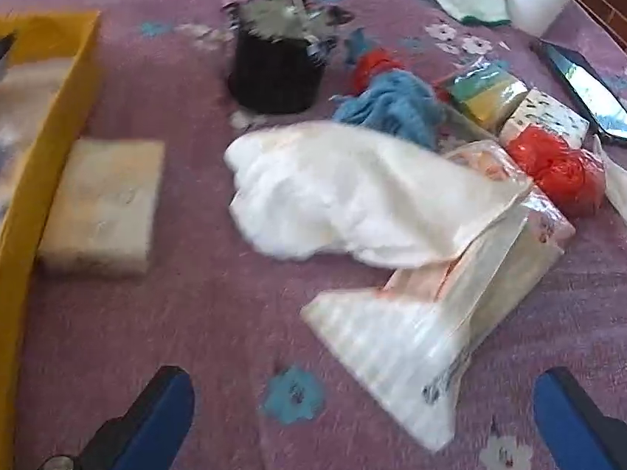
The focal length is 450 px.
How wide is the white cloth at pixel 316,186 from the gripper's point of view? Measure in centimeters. Looks like 5.4 cm.
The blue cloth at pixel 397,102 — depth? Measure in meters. Roughly 0.226 m from the viewpoint.
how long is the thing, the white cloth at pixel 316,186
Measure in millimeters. About 115 mm.
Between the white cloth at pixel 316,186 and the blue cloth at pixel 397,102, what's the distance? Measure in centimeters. I'd say 8.1 cm.
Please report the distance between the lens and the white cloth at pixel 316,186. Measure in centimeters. Somewhere near 17.4 cm.
